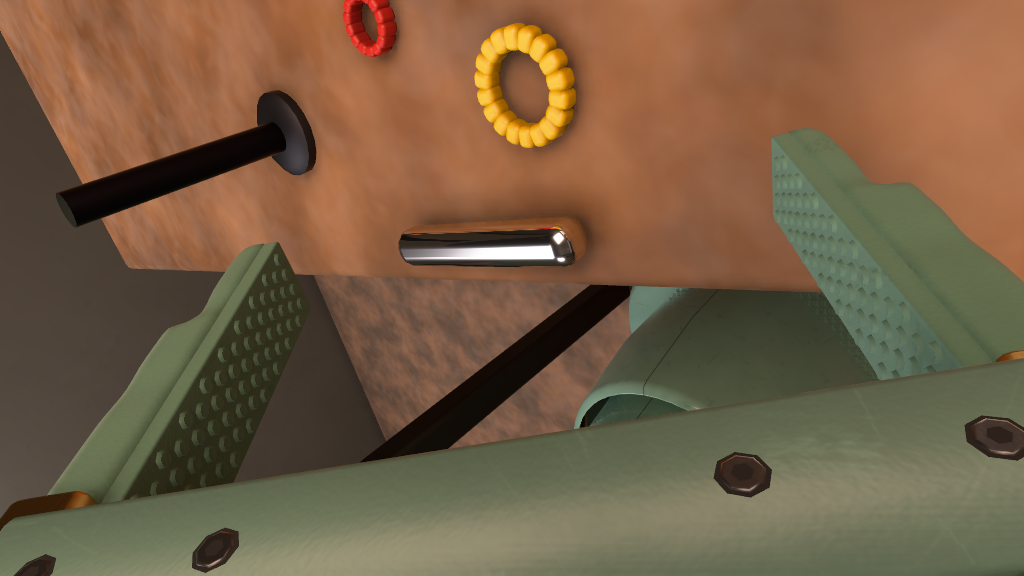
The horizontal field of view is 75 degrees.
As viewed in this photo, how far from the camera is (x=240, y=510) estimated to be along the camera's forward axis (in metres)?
0.07

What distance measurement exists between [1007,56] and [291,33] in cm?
34.8

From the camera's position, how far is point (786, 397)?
6.4 cm

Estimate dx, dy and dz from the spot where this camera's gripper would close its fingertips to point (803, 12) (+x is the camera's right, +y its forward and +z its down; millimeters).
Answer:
(88, 54, -72)

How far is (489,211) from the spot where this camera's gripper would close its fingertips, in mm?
196

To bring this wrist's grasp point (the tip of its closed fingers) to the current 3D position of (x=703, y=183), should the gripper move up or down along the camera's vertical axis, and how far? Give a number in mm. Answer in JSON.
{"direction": "up", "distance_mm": 27}

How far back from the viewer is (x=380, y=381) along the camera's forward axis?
8.197ft

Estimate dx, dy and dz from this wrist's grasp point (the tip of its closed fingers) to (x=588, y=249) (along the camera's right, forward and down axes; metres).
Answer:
(0.034, 0.160, -0.004)

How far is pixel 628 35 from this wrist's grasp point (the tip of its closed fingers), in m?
0.13

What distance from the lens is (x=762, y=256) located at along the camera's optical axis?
254mm

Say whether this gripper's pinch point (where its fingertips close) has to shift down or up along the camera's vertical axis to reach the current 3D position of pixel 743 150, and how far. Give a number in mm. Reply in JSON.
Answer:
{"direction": "up", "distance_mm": 36}

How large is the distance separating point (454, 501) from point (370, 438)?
2722mm

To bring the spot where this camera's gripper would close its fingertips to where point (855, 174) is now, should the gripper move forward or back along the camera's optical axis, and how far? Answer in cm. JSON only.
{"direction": "back", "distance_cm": 3.4}

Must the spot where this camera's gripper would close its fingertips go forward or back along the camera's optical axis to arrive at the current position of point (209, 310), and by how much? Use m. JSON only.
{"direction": "back", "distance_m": 0.019}

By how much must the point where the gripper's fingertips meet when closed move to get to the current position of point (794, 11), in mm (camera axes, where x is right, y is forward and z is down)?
(86, 56, -73)

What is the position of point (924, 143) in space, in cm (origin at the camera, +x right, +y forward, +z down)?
(12.5, 20.1, -4.4)

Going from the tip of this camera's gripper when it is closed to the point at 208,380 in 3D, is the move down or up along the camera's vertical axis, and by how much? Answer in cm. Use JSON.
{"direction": "down", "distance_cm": 3.0}

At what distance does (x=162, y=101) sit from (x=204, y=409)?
531 mm

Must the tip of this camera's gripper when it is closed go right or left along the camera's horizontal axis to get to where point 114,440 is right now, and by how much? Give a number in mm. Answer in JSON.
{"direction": "left", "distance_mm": 65}

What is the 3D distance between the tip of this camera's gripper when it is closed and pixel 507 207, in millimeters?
185
